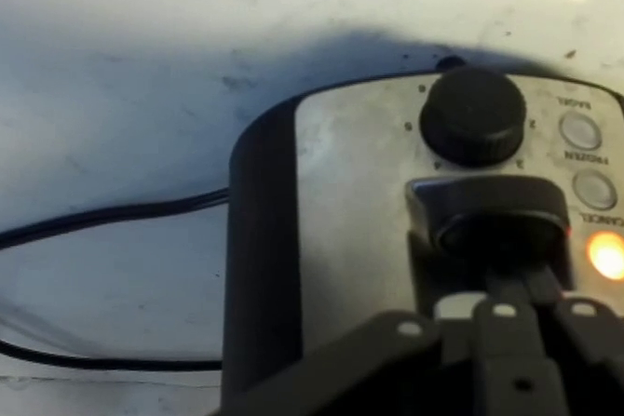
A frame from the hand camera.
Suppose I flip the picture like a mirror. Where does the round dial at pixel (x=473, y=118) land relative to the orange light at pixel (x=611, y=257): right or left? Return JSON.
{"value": "right"}
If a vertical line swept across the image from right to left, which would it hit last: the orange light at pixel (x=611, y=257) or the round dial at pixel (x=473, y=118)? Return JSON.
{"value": "the round dial"}
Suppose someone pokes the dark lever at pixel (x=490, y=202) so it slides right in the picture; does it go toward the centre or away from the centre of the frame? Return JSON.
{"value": "away from the centre"}
